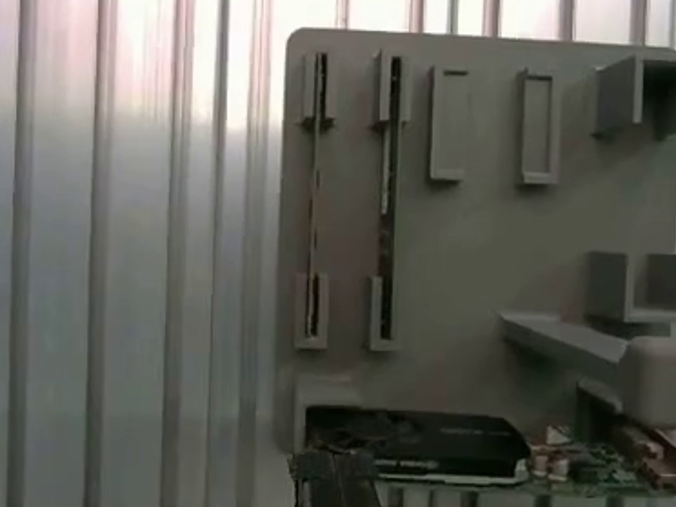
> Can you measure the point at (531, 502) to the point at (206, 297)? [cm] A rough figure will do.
Somewhere around 21 centimeters.
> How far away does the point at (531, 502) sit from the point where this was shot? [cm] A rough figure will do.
That's 39 centimeters.
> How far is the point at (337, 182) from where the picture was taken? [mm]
It's 362 millimeters away.
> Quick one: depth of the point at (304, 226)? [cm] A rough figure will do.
Approximately 36 centimeters.
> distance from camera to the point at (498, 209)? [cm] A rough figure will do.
Depth: 37 centimeters.
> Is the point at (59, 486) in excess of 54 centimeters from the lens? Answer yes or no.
no
